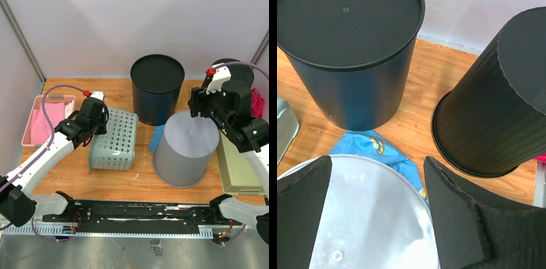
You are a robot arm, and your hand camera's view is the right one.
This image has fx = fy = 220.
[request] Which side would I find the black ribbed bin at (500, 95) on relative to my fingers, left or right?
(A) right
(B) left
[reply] A
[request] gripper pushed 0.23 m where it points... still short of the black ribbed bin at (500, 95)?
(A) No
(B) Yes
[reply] A
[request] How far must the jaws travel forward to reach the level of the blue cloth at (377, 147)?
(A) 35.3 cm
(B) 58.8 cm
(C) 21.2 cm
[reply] C
